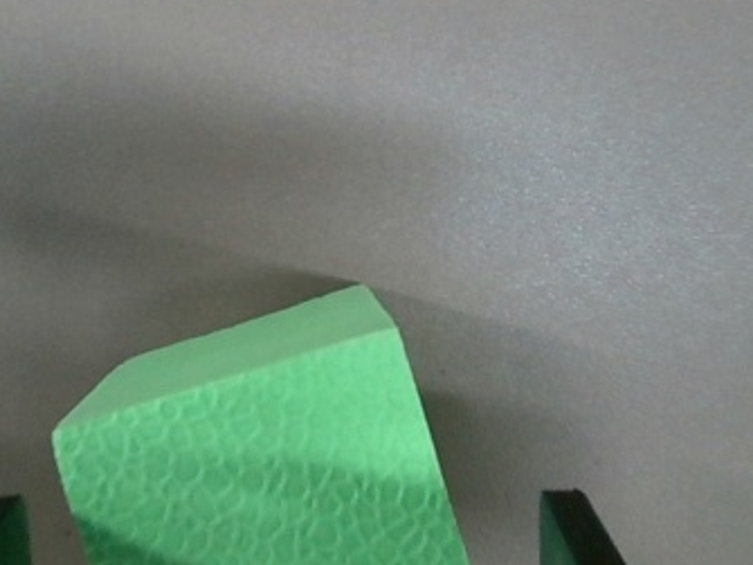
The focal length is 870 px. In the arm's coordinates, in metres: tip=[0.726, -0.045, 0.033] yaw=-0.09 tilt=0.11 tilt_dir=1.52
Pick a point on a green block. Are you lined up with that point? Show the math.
Green block: at (273, 534)
Where the gripper would land: (287, 505)
Offset right in the picture ≈ 0.000 m
Offset up in the picture ≈ 0.005 m, ignoring height (the point only appears below the landing spot because of the viewpoint)
Picture right, in the arm's axes = (cos(yaw), sin(yaw)) = (cos(-0.09), sin(-0.09)) = (0.996, -0.090)
Picture up, in the arm's axes = (-sin(yaw), cos(yaw)) = (0.090, 0.996)
Move = offset right × picture right + offset up × picture up = 0.000 × (0.996, -0.090) + 0.005 × (0.090, 0.996) = (0.000, 0.005) m
Target = tip + move = (0.726, -0.045) + (0.000, 0.005) = (0.726, -0.040) m
Length of the move = √(0.000² + 0.005²) = 0.005 m
Lined up (within 0.02 m)? 0.005 < 0.02, so yes
